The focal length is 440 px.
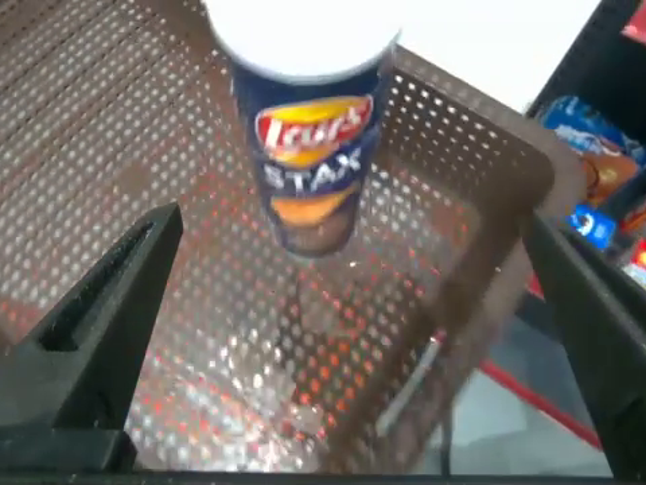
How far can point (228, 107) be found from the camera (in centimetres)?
38.1

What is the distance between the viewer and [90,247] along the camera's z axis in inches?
13.20

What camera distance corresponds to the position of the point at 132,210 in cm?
34.7

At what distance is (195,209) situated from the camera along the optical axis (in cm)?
34.8

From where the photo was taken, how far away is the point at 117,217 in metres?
0.345

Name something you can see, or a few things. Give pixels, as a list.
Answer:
- basket (478, 135)
- can (311, 135)
